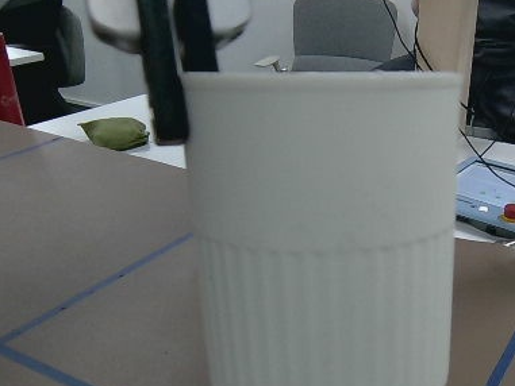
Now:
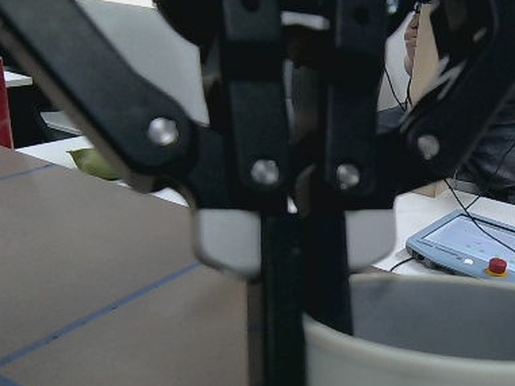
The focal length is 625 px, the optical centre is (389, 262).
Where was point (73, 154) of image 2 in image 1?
[84, 126]
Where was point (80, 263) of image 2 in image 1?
[88, 234]
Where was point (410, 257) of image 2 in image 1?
hidden
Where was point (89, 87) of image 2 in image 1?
moved
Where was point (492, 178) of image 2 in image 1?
[509, 122]
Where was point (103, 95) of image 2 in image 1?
moved
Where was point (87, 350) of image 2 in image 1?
[94, 318]
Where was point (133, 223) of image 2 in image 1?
[139, 191]
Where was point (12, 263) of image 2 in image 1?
[22, 238]
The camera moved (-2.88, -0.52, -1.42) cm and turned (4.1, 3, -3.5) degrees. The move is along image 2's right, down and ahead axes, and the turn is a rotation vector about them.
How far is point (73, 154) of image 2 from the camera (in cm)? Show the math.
In image 1: (84, 126)
Lens distortion: small
Corrected for the turn = (84, 126) rotated by (-4.1, -3, 3.5) degrees = (55, 150)
Shift in x = 55 - 73 = -18 px
Pixels from centre = 55 - 389 = -334 px
Depth = (focal length * move right - pixels from centre * move ahead) / shift = (625 * (-2.88) - (-334) * (-1.42)) / (-18) = (-1800 - 474.28) / (-18) = -2274.28 / (-18) = 126.3 cm
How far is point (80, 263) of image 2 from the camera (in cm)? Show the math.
In image 1: (88, 234)
Lens distortion: small
Corrected for the turn = (88, 234) rotated by (-4.1, -3, 3.5) degrees = (48, 259)
Shift in x = 48 - 80 = -32 px
Pixels from centre = 48 - 389 = -341 px
Depth = (focal length * move right - pixels from centre * move ahead) / shift = (625 * (-2.88) - (-341) * (-1.42)) / (-32) = (-1800 - 484.22) / (-32) = -2284.22 / (-32) = 71.4 cm
